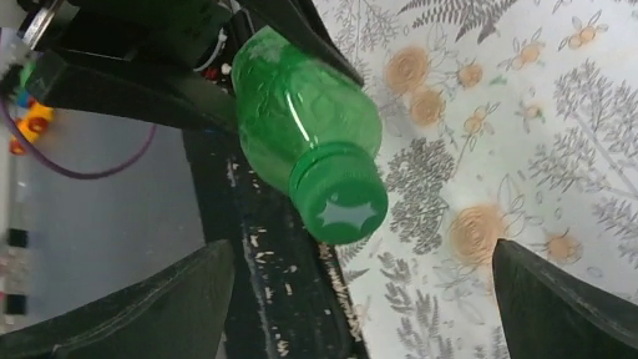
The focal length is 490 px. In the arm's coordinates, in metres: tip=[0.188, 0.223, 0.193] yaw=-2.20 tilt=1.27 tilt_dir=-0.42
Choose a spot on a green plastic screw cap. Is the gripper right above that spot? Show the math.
Green plastic screw cap: pixel (338, 195)
Spot straight below the gripper: (537, 302)
Gap right in the picture ≈ -0.007 m
Gap up in the picture ≈ 0.018 m
Picture right, in the arm's axes = (cos(yaw), sin(yaw)) = (cos(-2.20), sin(-2.20)) = (-0.589, -0.808)
Picture up, in the arm's axes = (-sin(yaw), cos(yaw)) = (0.808, -0.589)
Move = gap right × picture right + gap up × picture up = -0.007 × (-0.589, -0.808) + 0.018 × (0.808, -0.589) = (0.019, -0.005) m
Goal = tip + move = (0.188, 0.223) + (0.019, -0.005) = (0.207, 0.218) m
Length of the move = √(0.019² + (-0.005)²) = 0.01965 m
Lined up (within 0.02 m)? 0.01965 < 0.02, so yes
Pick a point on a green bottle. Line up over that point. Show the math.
Green bottle: pixel (310, 129)
Spot straight below the gripper: (537, 302)
Gap right in the picture ≈ -0.026 m
Gap up in the picture ≈ 0.049 m
Picture right, in the arm's axes = (cos(yaw), sin(yaw)) = (cos(-2.20), sin(-2.20)) = (-0.589, -0.808)
Picture up, in the arm's axes = (-sin(yaw), cos(yaw)) = (0.808, -0.589)
Move = gap right × picture right + gap up × picture up = -0.026 × (-0.589, -0.808) + 0.049 × (0.808, -0.589) = (0.055, -0.008) m
Goal = tip + move = (0.188, 0.223) + (0.055, -0.008) = (0.243, 0.215) m
Length of the move = √(0.055² + (-0.008)²) = 0.056 m
Lined up before the move (within 0.02 m)? 0.056 ≥ 0.02, so no
